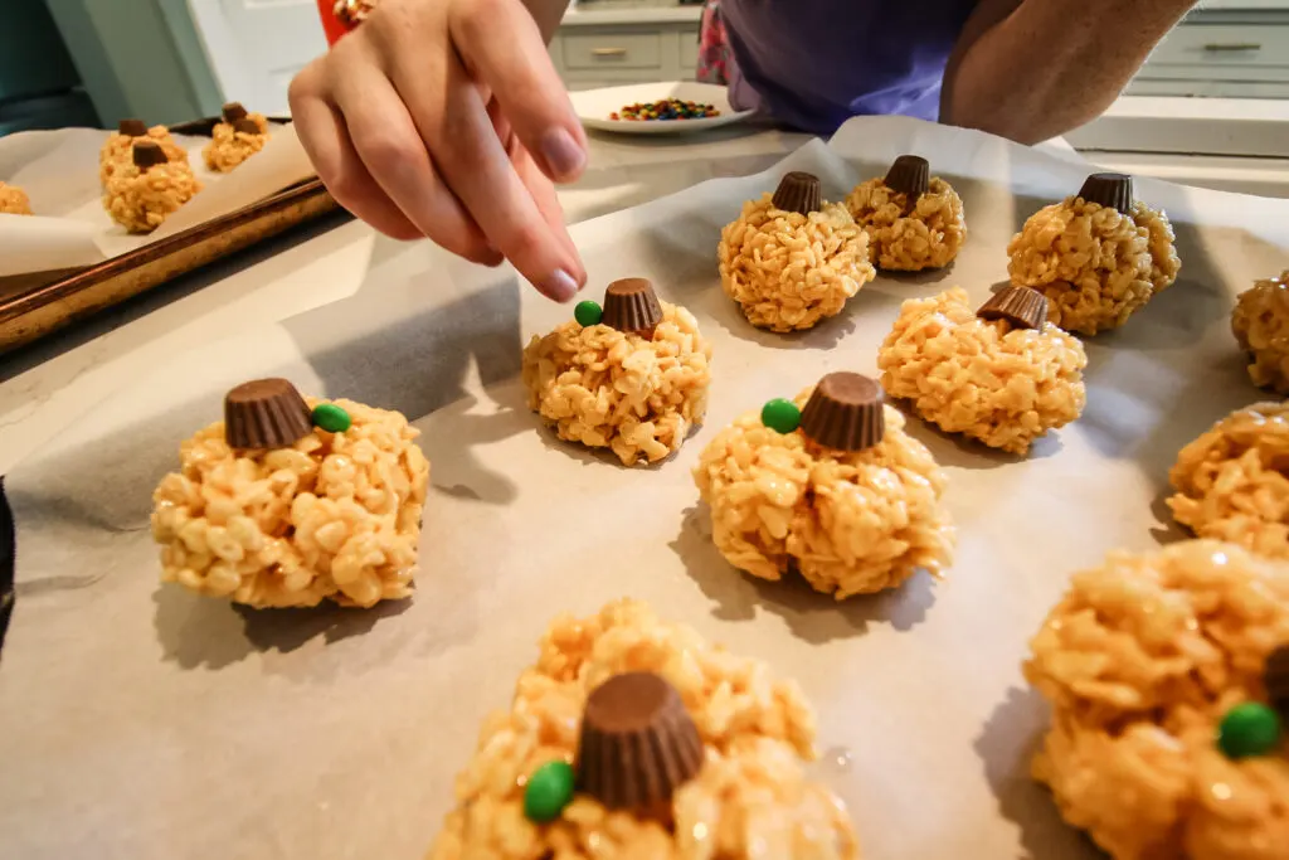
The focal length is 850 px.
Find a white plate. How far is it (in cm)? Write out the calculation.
Position in the image: (656, 92)
Edge pixels: (573, 106), (750, 111)
Size in pixels = sqrt((750 - 573)^2 + (111 - 106)^2) = 177 px
Physical size: about 18.0 cm
Distance = focal length * physical size / size in pixels = 850 * 18.0 / 177 = 86.4 cm
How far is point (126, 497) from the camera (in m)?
0.389
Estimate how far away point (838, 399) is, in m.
0.367
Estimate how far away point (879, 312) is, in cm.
56.6
